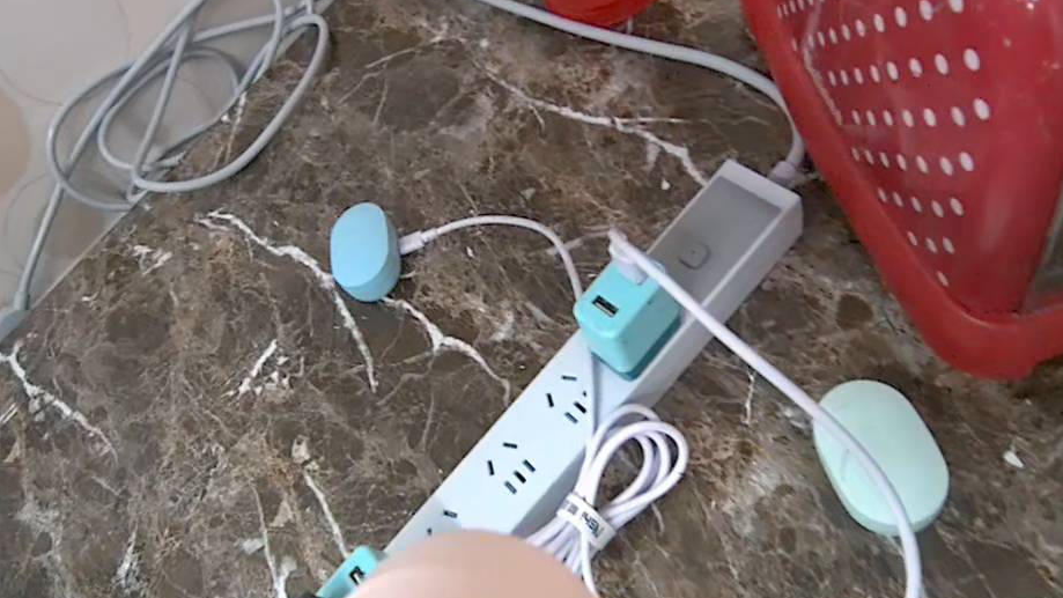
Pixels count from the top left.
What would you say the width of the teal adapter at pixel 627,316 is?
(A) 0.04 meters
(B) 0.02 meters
(A)
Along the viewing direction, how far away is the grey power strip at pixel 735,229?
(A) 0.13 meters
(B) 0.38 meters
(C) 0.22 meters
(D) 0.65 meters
(B)
